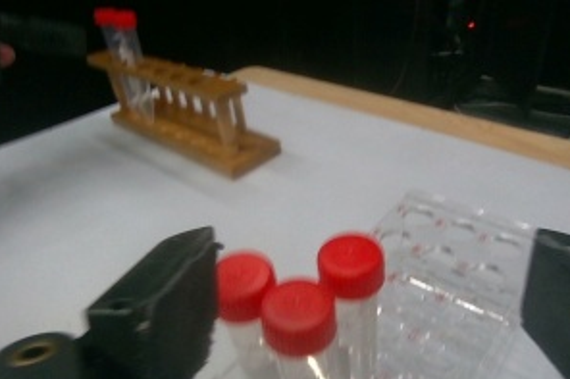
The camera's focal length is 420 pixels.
- Which border of the frame, left or right, lies furthest from the wooden tube rack at (197,124)?
- Right.
- To get the wooden tube rack at (197,124) centred in the shot as soon as possible, should the camera turn left or right?
- Left.
